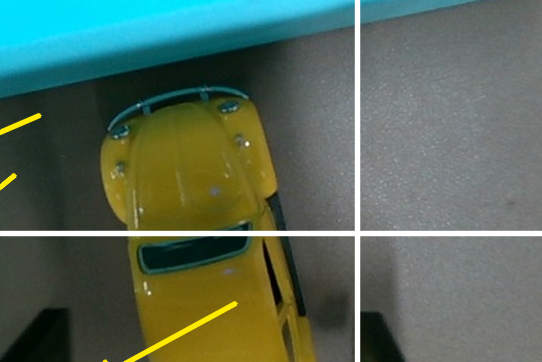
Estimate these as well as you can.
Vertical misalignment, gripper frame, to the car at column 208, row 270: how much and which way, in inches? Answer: Up 1.1 inches.
